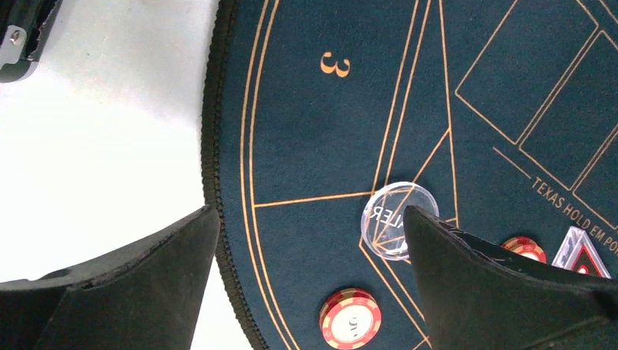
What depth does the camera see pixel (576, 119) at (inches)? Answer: 8.4 inches.
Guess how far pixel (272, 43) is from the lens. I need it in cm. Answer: 16.2 centimetres.
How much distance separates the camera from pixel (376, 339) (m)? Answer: 0.222 metres.
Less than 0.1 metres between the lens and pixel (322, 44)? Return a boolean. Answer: False
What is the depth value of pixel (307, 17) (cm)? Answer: 16.3 centimetres.
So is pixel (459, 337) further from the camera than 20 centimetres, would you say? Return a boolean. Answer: False
